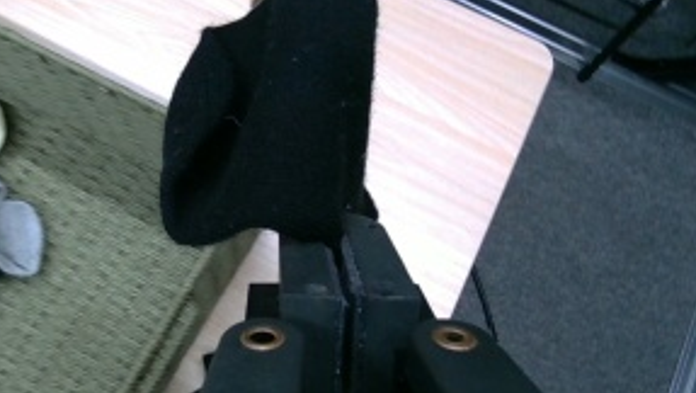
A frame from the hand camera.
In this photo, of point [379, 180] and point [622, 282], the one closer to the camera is point [379, 180].
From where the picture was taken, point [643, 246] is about 45.5 inches away.
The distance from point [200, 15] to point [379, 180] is 8.7 inches.
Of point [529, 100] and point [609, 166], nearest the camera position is point [529, 100].
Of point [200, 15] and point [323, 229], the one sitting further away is point [200, 15].
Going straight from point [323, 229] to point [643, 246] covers 48.0 inches.
